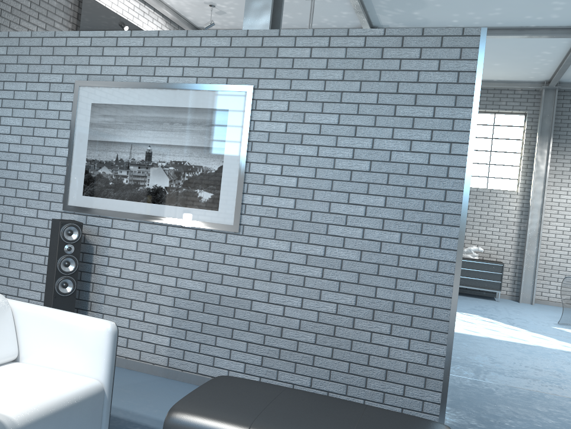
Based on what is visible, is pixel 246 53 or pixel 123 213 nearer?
pixel 246 53

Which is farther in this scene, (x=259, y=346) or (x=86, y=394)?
(x=259, y=346)

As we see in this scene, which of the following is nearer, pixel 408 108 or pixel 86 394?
pixel 86 394

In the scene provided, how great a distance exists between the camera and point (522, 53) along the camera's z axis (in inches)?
318

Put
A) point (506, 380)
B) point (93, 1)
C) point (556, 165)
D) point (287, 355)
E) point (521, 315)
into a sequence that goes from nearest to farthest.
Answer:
point (287, 355) → point (506, 380) → point (93, 1) → point (521, 315) → point (556, 165)

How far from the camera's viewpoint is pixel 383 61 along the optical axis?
3.33 metres

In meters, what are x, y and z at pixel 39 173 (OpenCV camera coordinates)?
(-1.96, -0.32, 4.15)

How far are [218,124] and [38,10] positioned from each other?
3.30 meters

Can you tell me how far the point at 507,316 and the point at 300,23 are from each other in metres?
5.35

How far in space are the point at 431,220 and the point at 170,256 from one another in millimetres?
1833

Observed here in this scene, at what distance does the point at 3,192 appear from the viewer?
426 centimetres

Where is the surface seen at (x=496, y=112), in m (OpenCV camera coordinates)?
(4.03, -1.95, 10.07)

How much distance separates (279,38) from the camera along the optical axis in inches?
140

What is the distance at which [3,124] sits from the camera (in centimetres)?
427

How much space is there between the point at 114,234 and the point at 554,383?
13.1 ft

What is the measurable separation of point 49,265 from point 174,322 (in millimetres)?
1003

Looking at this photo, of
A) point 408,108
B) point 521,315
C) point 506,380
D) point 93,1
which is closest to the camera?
point 408,108

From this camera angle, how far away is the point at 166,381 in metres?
3.70

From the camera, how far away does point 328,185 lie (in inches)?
135

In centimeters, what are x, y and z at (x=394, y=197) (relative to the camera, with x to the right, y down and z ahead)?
(68, -11, 330)

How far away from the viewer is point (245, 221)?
3.60m

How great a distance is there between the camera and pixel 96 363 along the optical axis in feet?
8.48

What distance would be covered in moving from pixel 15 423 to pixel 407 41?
291 cm
